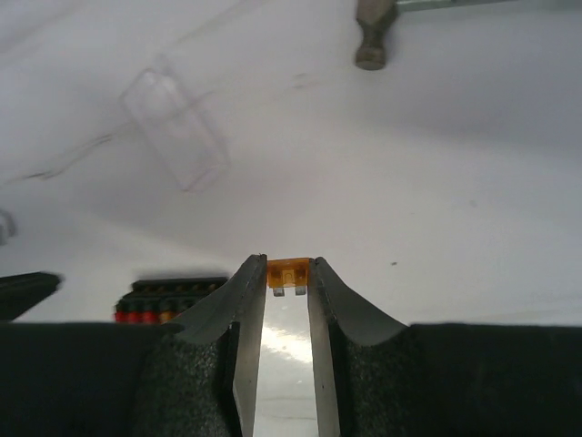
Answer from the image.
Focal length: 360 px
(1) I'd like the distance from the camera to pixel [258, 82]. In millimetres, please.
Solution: About 259 millimetres.
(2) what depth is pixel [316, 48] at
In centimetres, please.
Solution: I'd estimate 24.3 centimetres.
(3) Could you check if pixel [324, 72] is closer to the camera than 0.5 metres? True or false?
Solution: true
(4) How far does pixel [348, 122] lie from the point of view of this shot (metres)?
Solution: It's about 0.243 metres away.
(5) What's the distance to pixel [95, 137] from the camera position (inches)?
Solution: About 12.3 inches.
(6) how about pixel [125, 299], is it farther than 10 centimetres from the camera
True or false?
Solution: true
